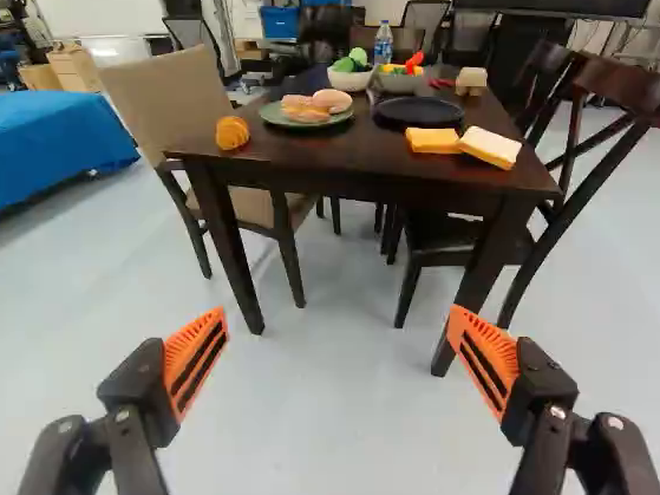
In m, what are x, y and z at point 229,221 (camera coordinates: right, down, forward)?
(-0.255, -0.066, 0.729)

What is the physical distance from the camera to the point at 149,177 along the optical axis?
2143 millimetres

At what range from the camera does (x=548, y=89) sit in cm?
85.4

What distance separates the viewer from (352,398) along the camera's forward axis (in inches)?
34.39

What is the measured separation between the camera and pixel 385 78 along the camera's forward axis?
0.94 metres

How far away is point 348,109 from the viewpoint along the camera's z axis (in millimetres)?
805

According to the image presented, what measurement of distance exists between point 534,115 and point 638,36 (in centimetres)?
395.6

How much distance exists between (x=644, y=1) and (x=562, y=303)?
309.4 cm

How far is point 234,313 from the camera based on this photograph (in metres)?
1.15

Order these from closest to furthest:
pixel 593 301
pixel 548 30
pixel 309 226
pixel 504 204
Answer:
pixel 504 204
pixel 593 301
pixel 309 226
pixel 548 30

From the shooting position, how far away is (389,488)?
2.286 ft

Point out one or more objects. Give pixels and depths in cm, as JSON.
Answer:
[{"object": "counter", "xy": [339, 158], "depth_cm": 57.6}, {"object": "bread slices", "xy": [489, 147], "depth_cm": 53.9}, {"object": "black plate", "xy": [419, 111], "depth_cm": 79.5}, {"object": "croissant", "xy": [232, 134], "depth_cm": 59.0}, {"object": "tan armchair", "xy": [164, 99], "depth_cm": 90.7}]

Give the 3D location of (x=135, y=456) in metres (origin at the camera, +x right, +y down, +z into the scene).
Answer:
(-0.064, 0.069, 0.090)

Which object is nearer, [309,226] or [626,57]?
[309,226]

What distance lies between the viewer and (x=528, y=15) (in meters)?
2.62

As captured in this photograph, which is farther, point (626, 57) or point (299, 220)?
point (626, 57)

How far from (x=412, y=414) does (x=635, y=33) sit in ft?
15.64

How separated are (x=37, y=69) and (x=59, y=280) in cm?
505.9
